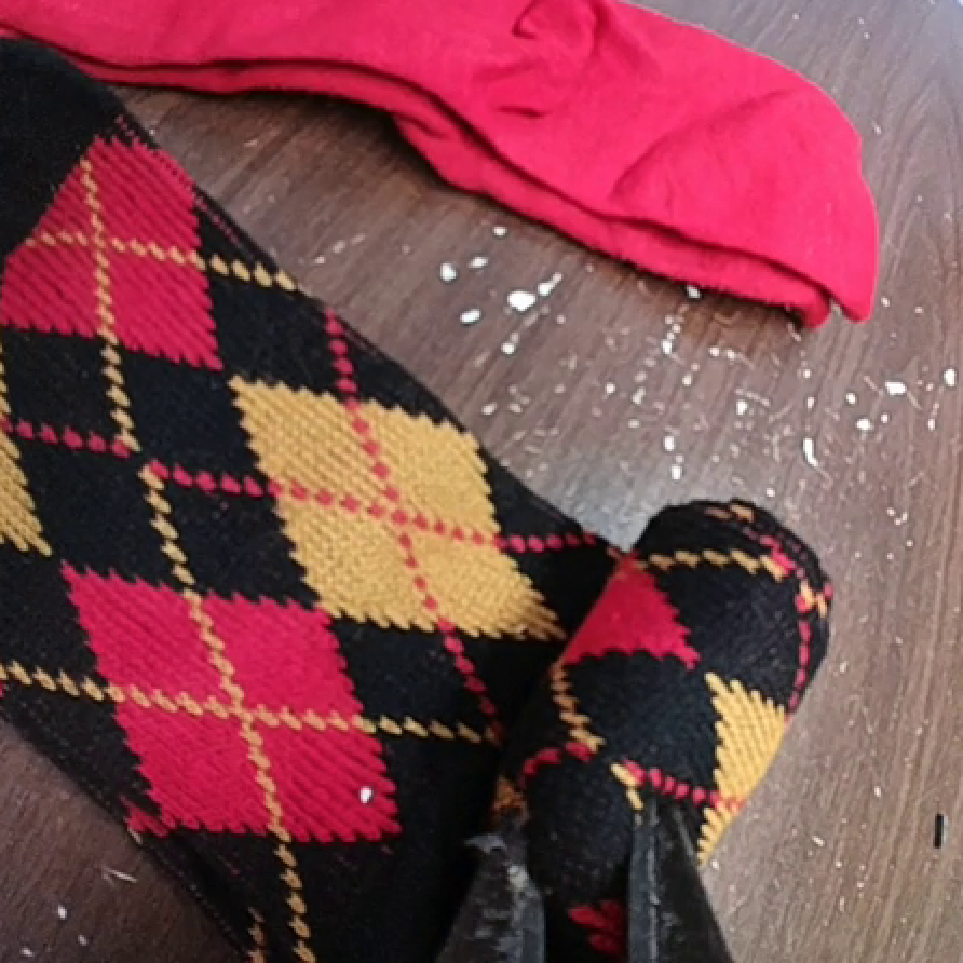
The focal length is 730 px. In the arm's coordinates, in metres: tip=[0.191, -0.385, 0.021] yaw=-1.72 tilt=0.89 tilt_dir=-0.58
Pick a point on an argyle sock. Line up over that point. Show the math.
Argyle sock: pixel (672, 694)
Spot straight below the gripper: (586, 836)
Error right in the image ≈ 0.004 m
Error up in the image ≈ 0.020 m
Image right, in the arm's axes = (cos(yaw), sin(yaw)) = (cos(-1.72), sin(-1.72)) = (-0.149, -0.989)
Image up, in the arm's axes = (-sin(yaw), cos(yaw)) = (0.989, -0.149)
Move = error right × image right + error up × image up = 0.004 × (-0.149, -0.989) + 0.020 × (0.989, -0.149) = (0.019, -0.007) m
Target = tip + move = (0.191, -0.385) + (0.019, -0.007) = (0.210, -0.392) m
Length of the move = √(0.019² + (-0.007)²) = 0.02025 m
Lined up before the move (within 0.02 m)? 0.02025 ≥ 0.02, so no
